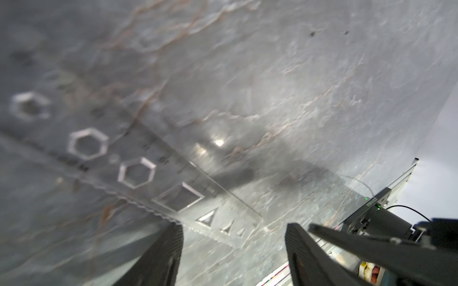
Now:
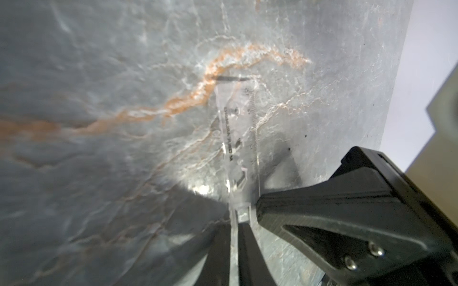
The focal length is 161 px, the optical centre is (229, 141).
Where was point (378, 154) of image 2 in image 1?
moved
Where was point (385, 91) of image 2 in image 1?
out of view
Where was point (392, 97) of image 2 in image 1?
out of view
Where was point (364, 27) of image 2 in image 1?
out of view
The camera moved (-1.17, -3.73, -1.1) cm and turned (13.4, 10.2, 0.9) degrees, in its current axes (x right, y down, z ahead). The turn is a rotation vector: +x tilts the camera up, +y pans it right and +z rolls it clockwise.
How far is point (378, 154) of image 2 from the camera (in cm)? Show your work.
In image 1: it moved, so can't triangulate
Estimated depth ≈ 12.0 cm
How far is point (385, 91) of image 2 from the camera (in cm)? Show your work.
In image 1: out of view, so can't triangulate
Estimated depth ≈ 36.7 cm
